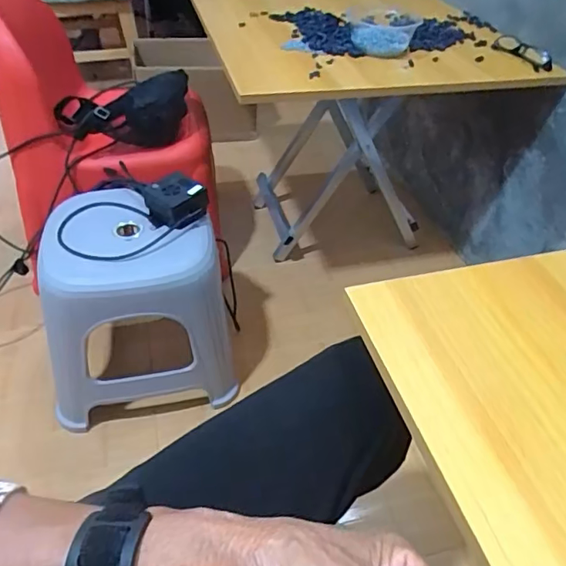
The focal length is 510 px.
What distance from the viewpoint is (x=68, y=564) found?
10.27 inches

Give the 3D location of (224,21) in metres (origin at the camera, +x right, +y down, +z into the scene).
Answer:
(-0.118, -0.529, 1.000)

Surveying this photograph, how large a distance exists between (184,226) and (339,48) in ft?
1.47

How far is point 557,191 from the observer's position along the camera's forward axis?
1.00 metres

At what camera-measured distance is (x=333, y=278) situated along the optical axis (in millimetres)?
1160

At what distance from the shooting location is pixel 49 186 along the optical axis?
3.060ft

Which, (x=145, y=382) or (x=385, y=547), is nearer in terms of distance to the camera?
(x=385, y=547)

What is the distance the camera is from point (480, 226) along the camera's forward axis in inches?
47.89

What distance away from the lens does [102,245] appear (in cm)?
77.7

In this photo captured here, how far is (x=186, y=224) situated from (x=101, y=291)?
169 millimetres

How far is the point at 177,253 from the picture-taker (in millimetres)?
780

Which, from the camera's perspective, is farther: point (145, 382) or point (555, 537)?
point (145, 382)

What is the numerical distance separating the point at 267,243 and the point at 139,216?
19.05 inches

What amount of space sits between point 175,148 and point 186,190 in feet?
0.73

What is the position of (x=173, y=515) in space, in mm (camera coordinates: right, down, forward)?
(-55, 117, 269)

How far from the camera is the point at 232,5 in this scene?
1106 mm

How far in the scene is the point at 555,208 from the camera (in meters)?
1.02

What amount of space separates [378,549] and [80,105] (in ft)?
3.43

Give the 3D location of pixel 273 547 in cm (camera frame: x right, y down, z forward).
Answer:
(-0.4, 11.8, 23.8)

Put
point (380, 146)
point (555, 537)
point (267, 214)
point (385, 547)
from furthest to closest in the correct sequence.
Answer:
point (380, 146)
point (267, 214)
point (555, 537)
point (385, 547)

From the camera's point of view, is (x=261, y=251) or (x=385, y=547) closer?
(x=385, y=547)

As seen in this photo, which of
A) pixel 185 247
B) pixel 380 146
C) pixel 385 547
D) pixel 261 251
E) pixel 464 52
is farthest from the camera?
pixel 380 146

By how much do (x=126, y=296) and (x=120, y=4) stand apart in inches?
50.06
